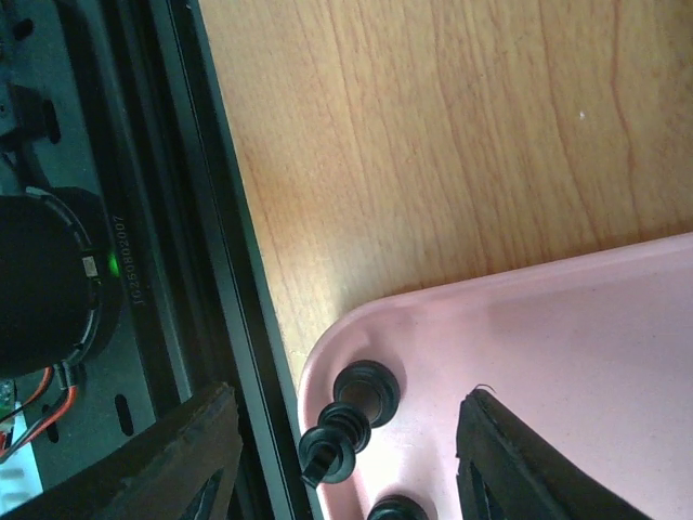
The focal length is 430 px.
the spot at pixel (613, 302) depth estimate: 104 millimetres.
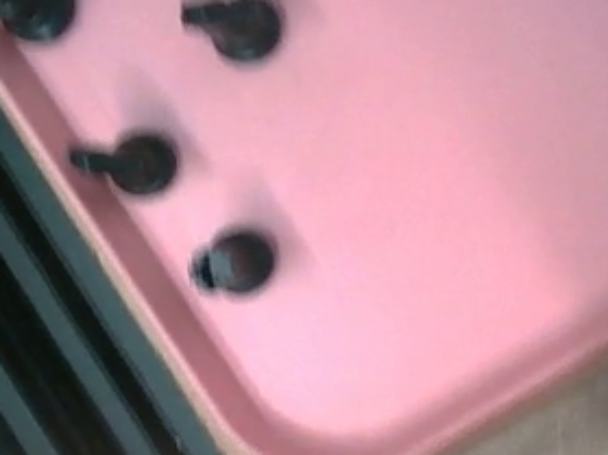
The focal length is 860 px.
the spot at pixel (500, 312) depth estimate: 209 millimetres.
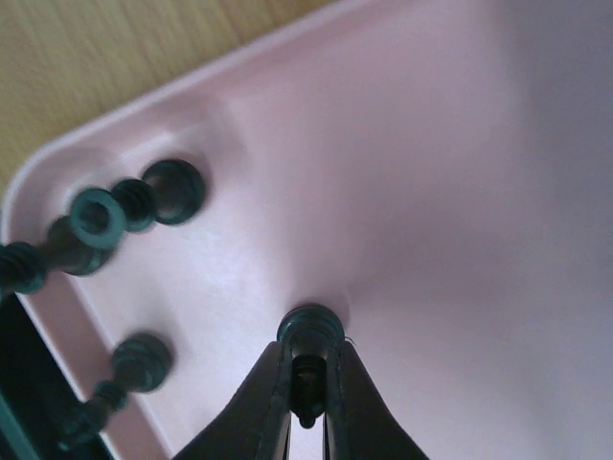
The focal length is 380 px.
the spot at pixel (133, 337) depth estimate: 121 millimetres.
